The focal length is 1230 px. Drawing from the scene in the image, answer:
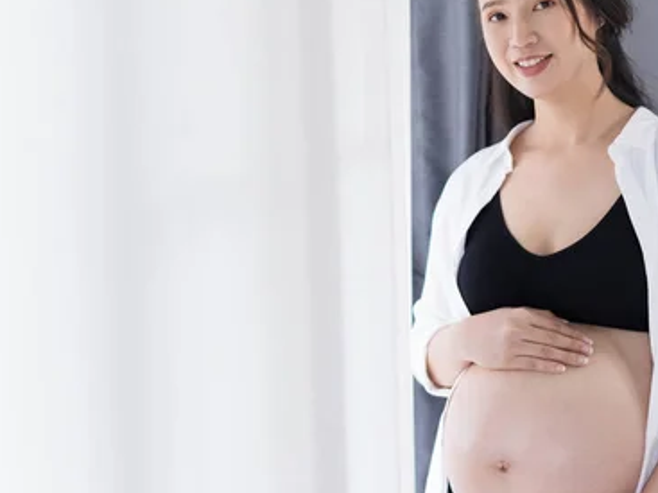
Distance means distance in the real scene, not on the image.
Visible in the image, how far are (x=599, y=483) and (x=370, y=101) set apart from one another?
0.59m

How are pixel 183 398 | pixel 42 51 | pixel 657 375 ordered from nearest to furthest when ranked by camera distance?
1. pixel 42 51
2. pixel 183 398
3. pixel 657 375

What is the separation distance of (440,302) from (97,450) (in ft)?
3.15

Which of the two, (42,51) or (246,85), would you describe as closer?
(42,51)

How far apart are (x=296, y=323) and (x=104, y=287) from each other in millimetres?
292

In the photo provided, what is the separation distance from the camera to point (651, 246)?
150cm

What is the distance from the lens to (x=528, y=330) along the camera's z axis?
153 cm

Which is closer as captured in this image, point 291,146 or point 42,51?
point 42,51

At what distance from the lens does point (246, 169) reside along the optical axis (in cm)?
104

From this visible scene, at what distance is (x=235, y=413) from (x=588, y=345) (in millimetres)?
632

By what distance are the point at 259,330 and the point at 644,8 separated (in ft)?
5.67

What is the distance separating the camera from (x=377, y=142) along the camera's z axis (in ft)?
4.06

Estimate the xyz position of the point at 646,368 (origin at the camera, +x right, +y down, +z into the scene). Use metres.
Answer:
(0.40, 0.15, 1.54)

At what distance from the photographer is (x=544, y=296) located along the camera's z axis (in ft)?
5.19

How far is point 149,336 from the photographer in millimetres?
927

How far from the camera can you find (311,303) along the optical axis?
114 cm

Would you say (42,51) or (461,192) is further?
(461,192)

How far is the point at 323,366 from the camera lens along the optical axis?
1.17 meters

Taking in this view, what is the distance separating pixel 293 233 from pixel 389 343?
214 millimetres

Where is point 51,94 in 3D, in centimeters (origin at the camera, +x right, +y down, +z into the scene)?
(-18, -10, 80)

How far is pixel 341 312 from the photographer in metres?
1.19

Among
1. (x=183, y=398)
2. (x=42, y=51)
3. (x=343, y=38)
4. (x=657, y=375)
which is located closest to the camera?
(x=42, y=51)

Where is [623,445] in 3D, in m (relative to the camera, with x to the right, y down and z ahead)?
(0.36, 0.24, 1.51)
